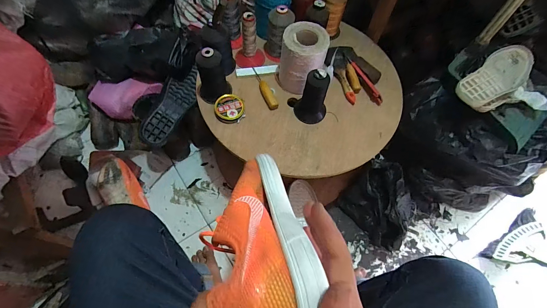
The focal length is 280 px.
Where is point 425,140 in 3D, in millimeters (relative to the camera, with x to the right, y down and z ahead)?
(426, -38, 784)

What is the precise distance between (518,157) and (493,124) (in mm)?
96

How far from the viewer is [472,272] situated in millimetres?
416

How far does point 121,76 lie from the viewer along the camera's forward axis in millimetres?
919

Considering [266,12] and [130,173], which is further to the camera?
[130,173]

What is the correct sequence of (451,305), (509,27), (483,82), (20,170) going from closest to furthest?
(451,305) → (20,170) → (483,82) → (509,27)

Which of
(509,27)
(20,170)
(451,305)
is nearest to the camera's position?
(451,305)

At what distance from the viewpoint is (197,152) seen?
3.250ft

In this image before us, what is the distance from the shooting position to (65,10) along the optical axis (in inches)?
32.63

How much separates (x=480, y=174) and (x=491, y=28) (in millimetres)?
375

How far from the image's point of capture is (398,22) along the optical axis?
3.111ft

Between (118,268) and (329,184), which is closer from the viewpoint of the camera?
(118,268)

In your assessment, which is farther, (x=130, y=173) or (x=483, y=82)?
(x=130, y=173)

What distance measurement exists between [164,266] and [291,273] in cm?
29.5

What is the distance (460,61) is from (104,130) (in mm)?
1100

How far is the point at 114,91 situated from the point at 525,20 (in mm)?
1216

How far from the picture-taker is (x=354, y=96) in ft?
2.30

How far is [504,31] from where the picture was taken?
0.77m

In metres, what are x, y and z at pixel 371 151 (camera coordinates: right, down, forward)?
(0.227, -0.006, 0.649)

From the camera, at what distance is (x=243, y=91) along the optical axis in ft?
2.35

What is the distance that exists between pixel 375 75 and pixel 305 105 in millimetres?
233

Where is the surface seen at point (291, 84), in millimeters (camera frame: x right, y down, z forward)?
(46, -173, 702)

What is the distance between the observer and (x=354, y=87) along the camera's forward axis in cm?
71.9
